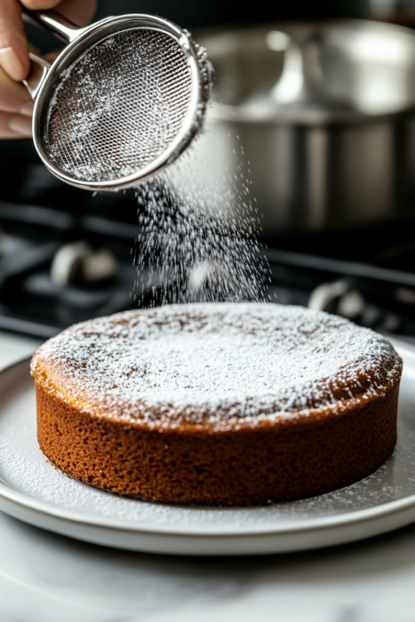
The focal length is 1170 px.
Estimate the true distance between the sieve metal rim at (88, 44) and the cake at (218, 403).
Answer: 19.5 centimetres
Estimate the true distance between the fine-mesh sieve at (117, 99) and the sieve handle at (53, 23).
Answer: 4.8 centimetres
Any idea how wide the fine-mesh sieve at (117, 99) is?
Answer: 9.5 centimetres
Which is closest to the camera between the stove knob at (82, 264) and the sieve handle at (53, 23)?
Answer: The sieve handle
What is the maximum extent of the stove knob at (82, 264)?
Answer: 4.4 centimetres
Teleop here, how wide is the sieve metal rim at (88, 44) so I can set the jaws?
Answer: 9.3 centimetres
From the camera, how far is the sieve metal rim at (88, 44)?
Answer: 57.6 centimetres
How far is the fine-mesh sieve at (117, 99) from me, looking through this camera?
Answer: 58.8 centimetres
